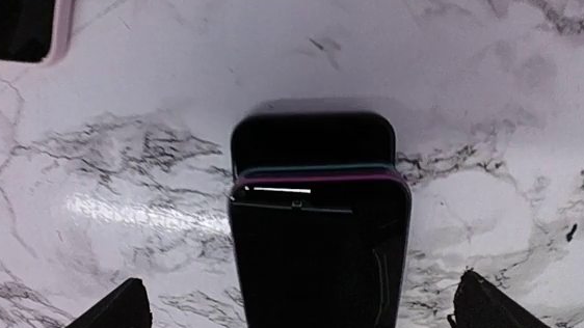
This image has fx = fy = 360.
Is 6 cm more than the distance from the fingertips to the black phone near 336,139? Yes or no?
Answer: no
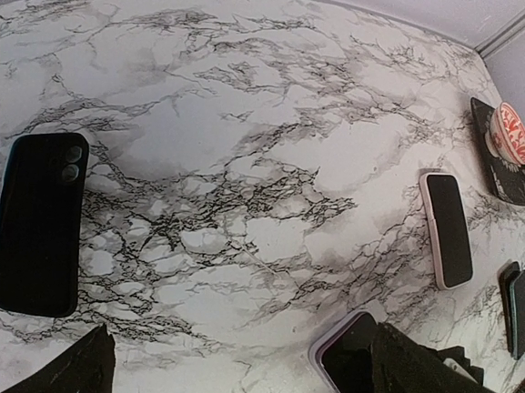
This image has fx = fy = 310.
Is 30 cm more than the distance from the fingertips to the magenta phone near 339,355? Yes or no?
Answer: yes
